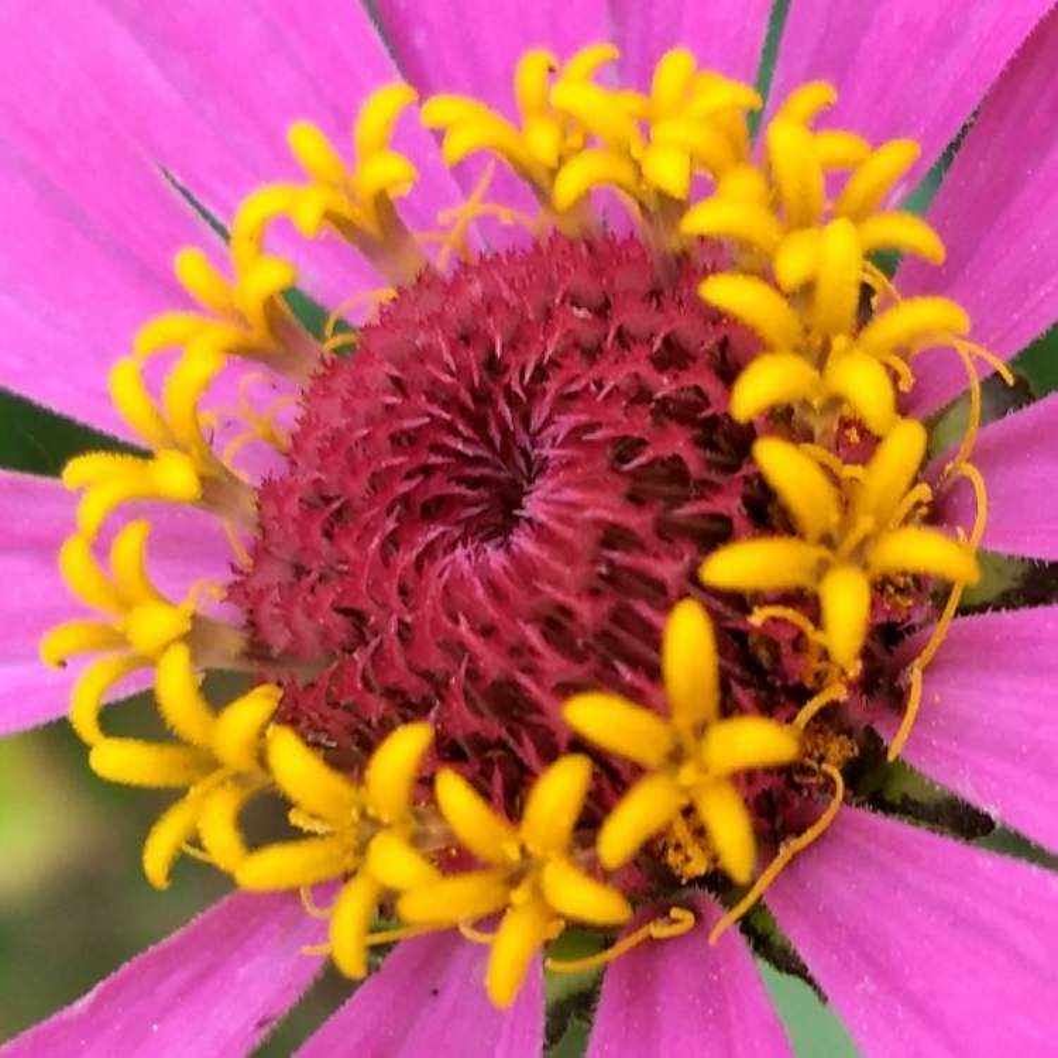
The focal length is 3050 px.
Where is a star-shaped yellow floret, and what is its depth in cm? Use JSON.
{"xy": [682, 749], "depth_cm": 8.2}
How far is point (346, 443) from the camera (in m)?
0.09
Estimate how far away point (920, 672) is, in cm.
8.5
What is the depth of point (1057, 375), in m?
0.10
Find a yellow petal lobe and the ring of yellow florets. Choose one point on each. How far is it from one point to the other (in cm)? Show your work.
Yellow petal lobe: pixel (690, 665), depth ≈ 8.1 cm
Ring of yellow florets: pixel (797, 461), depth ≈ 8.3 cm
Difference in the image plane ≈ 0.6 cm
Depth difference = 8.3 - 8.1 = 0.2 cm
Straight-line distance = √(difference in the image plane² + depth difference²) = √(0.6² + 0.2²) = 0.6 cm
